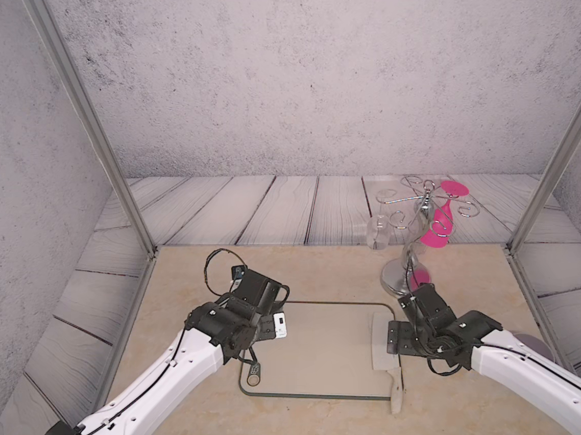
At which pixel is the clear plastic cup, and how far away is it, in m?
(377, 231), 1.087 m
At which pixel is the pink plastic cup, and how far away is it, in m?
(443, 221), 1.026 m
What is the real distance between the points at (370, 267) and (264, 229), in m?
0.356
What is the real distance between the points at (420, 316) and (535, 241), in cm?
74.1
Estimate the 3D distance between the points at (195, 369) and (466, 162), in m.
0.902
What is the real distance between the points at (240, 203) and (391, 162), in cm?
45.2
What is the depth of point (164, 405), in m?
0.468
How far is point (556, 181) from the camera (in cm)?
106.2
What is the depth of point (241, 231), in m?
1.234
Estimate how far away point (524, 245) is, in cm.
123.4
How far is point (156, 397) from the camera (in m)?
0.459
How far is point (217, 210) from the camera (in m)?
1.169
